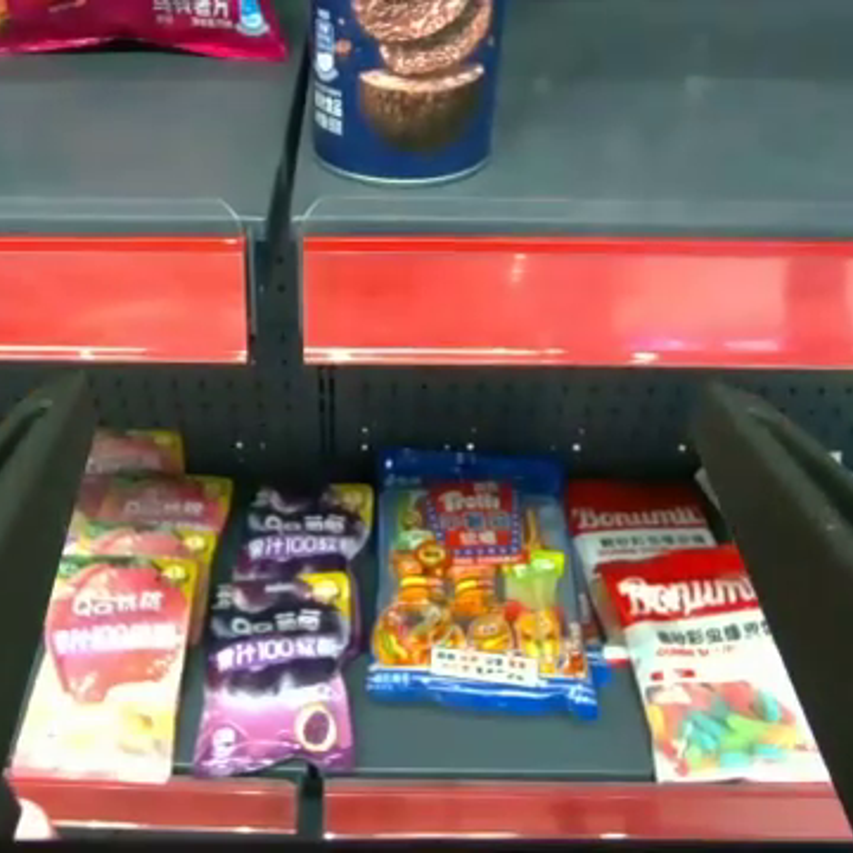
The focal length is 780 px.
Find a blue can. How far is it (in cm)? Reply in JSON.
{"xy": [406, 50], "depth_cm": 23.7}
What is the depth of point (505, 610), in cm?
58.2
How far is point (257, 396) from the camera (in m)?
0.703
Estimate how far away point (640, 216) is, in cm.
24.2
